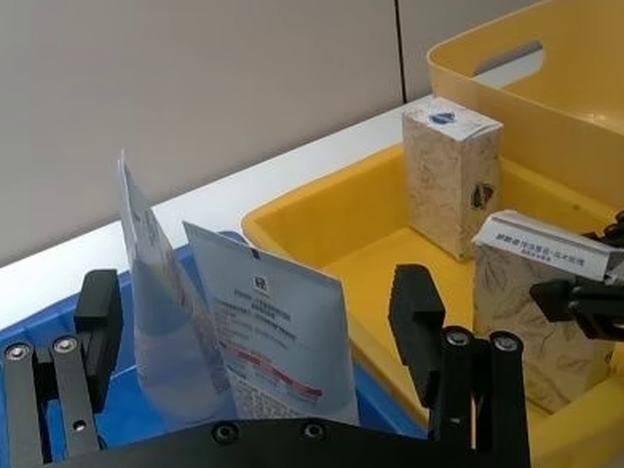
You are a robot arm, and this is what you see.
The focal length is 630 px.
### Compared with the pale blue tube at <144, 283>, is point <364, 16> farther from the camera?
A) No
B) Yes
B

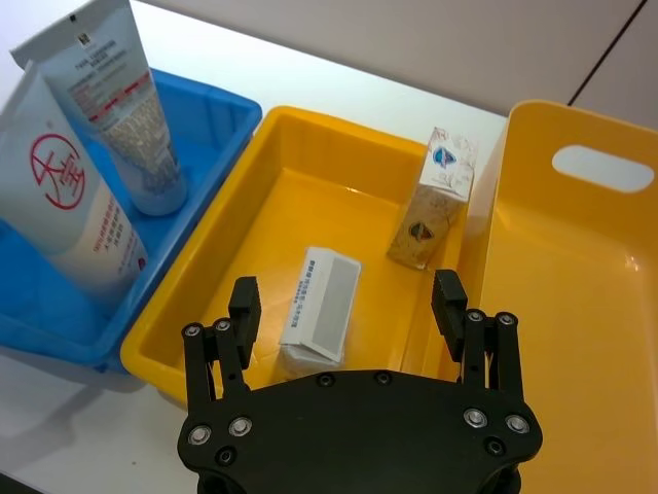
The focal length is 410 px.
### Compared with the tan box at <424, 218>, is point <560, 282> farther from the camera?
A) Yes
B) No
A

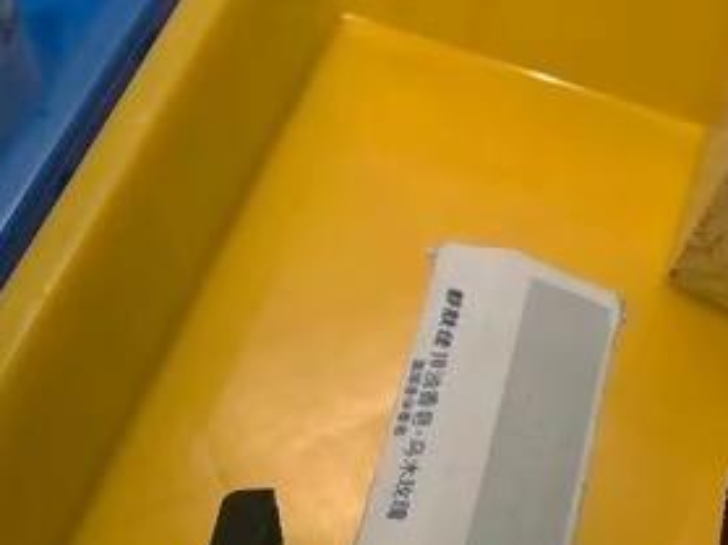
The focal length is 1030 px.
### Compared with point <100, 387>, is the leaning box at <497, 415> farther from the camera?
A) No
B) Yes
A

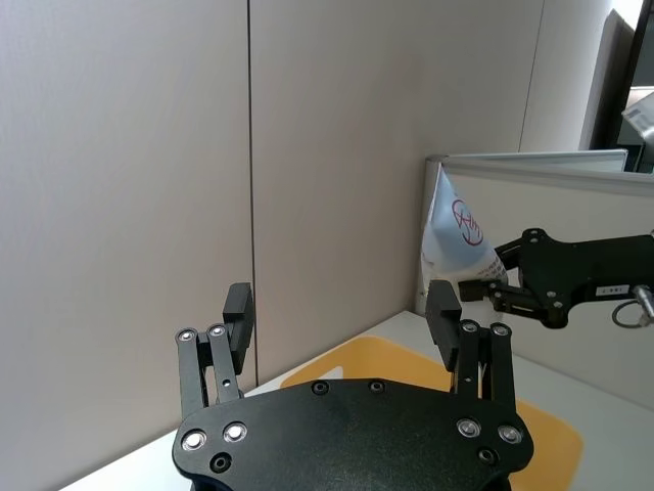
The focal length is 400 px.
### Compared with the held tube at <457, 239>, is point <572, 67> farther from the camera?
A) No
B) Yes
B

